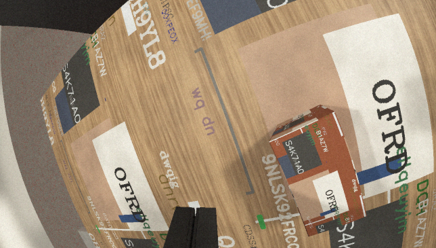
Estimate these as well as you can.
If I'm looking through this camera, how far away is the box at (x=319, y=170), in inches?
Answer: Roughly 4.8in
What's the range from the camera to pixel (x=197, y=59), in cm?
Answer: Roughly 22.1cm
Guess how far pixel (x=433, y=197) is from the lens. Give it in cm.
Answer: Roughly 13.9cm
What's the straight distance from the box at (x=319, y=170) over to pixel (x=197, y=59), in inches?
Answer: Roughly 6.6in
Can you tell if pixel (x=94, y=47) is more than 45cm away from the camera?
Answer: No
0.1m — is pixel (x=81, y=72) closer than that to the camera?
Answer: No
